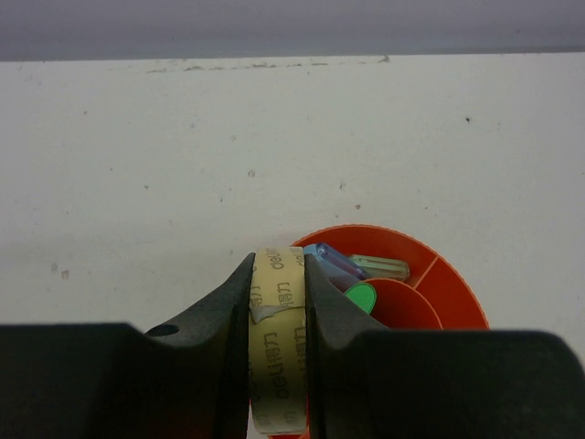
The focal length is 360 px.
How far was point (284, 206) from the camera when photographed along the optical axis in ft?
1.106

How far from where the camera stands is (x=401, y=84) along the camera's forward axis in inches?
16.89

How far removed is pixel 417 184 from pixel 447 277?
0.530 ft

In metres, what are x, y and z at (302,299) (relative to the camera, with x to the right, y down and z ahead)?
(0.001, 0.025, 0.114)

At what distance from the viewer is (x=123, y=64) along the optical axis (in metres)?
0.389

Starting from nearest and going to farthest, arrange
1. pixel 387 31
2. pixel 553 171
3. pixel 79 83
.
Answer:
pixel 79 83 → pixel 553 171 → pixel 387 31

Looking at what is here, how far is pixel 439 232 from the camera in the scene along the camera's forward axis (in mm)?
345

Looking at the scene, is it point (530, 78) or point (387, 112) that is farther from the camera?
point (530, 78)

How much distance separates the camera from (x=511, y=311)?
0.319 m

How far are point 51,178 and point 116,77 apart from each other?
13.4 cm

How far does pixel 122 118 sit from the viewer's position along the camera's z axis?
1.176ft

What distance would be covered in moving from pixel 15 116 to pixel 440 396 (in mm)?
442

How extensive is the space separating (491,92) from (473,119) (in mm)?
58

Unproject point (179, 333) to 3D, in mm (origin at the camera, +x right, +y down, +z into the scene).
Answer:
(-25, 23, 75)

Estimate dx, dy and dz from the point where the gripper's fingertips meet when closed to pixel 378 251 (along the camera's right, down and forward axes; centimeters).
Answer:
(6.2, -0.5, 8.8)

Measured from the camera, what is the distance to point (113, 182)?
1.071 feet

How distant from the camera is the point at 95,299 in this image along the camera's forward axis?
280mm

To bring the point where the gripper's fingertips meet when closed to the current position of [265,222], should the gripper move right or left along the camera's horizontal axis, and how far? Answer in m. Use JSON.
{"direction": "left", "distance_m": 0.022}

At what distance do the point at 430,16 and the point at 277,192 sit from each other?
31.8 cm

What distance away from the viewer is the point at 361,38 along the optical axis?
45.7cm

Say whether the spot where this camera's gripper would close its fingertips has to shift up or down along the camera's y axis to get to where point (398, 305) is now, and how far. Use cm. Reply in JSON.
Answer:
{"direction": "down", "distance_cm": 2.1}

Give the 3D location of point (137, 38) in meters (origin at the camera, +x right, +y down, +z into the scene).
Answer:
(-0.185, -0.211, 0.405)

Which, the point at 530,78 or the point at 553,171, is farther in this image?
the point at 530,78

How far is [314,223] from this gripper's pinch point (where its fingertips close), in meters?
0.188

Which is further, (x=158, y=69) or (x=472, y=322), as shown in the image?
(x=158, y=69)

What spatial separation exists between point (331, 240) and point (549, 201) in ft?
0.964

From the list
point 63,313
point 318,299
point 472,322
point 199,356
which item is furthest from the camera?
point 63,313
